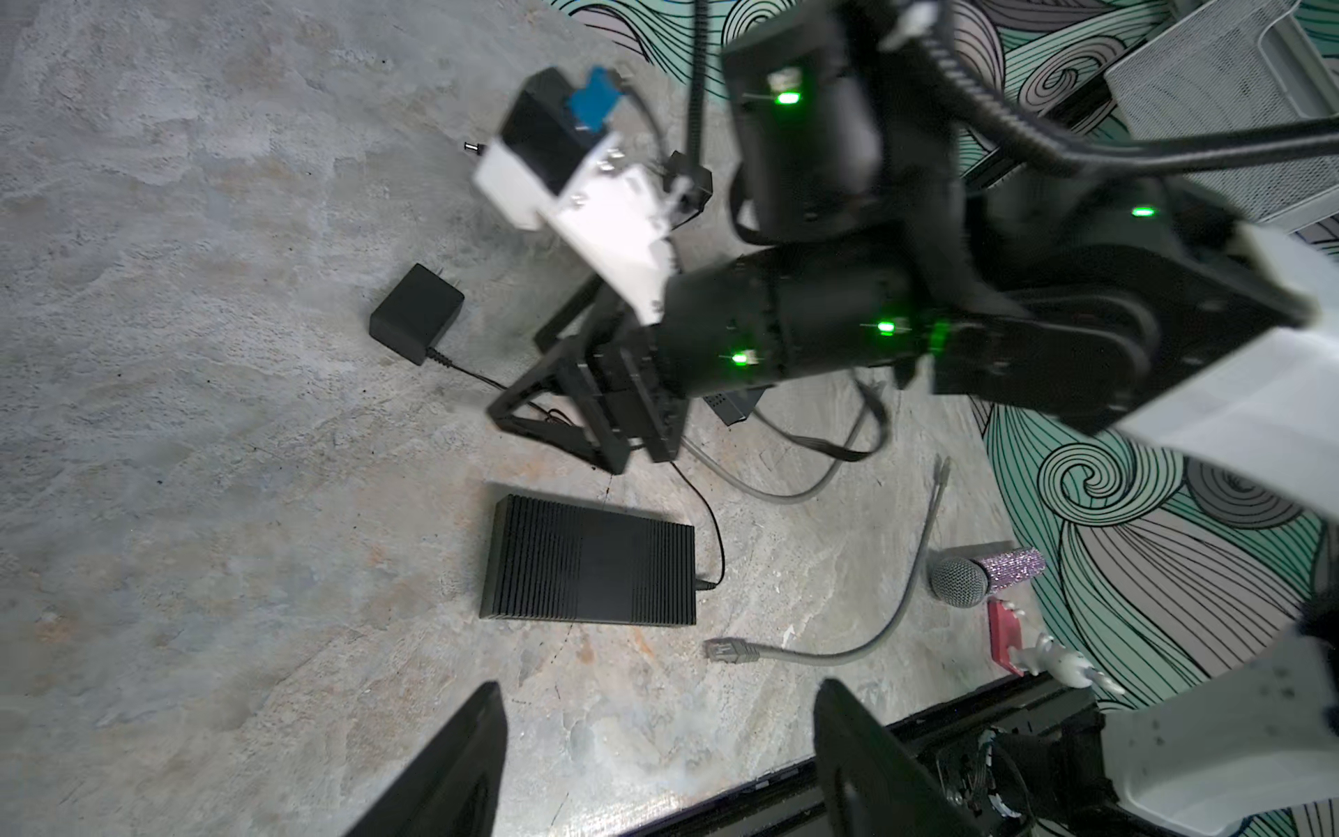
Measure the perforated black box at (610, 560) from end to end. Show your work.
Actual span ≈ 13.9 cm
Opposite edges: (489, 555), (693, 565)
Apparent span = sqrt((693 - 489)^2 + (565 - 555)^2) = 204 px
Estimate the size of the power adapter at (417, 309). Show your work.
Actual span ≈ 5.3 cm
Opposite edges: (390, 348), (441, 278)
Apparent span = sqrt((441 - 390)^2 + (348 - 278)^2) = 87 px
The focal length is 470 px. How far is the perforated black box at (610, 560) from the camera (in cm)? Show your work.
Distance = focal length * actual span / apparent span = 470 * 13.9 / 204 = 32.0 cm
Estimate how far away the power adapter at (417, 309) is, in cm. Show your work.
Distance = focal length * actual span / apparent span = 470 * 5.3 / 87 = 28.6 cm
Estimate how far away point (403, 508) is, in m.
0.28
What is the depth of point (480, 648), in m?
0.28
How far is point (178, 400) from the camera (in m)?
0.24
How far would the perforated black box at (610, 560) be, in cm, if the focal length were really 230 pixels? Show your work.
Distance = focal length * actual span / apparent span = 230 * 13.9 / 204 = 15.7 cm
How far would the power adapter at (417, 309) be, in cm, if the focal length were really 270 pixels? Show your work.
Distance = focal length * actual span / apparent span = 270 * 5.3 / 87 = 16.4 cm
